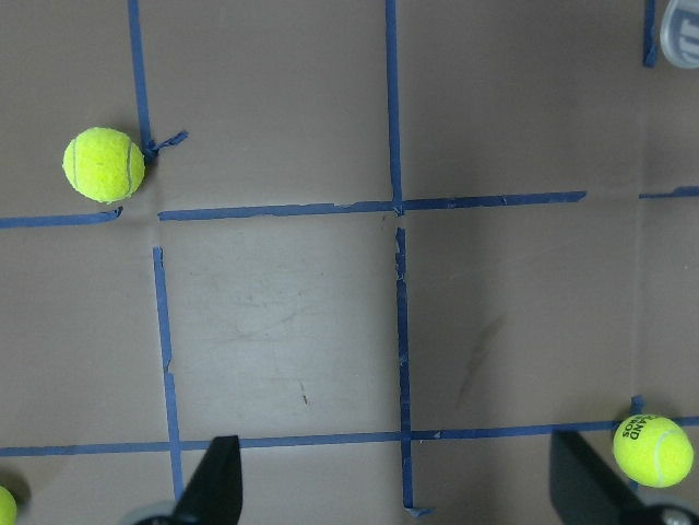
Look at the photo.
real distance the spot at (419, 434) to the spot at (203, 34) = 451 millimetres
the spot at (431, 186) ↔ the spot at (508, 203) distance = 78 millimetres
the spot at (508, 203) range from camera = 498 millimetres
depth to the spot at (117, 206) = 496 millimetres
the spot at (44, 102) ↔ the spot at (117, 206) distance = 118 millimetres
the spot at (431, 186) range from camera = 496 millimetres
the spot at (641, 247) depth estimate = 505 millimetres
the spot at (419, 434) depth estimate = 529 millimetres
